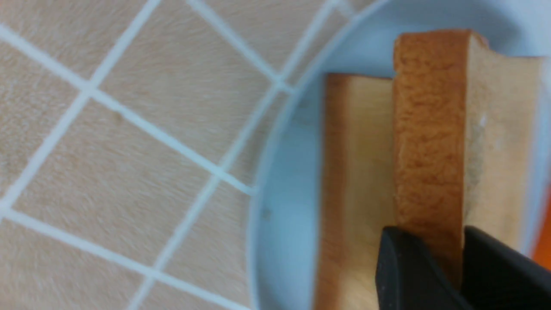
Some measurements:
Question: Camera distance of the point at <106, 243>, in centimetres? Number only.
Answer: 12

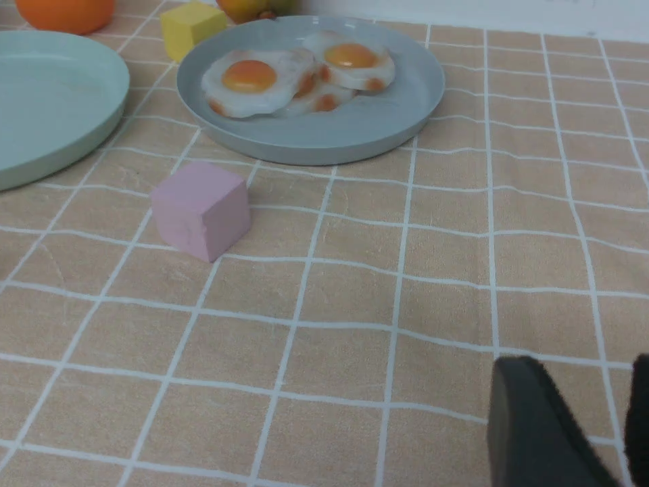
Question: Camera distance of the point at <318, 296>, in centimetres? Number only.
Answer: 30

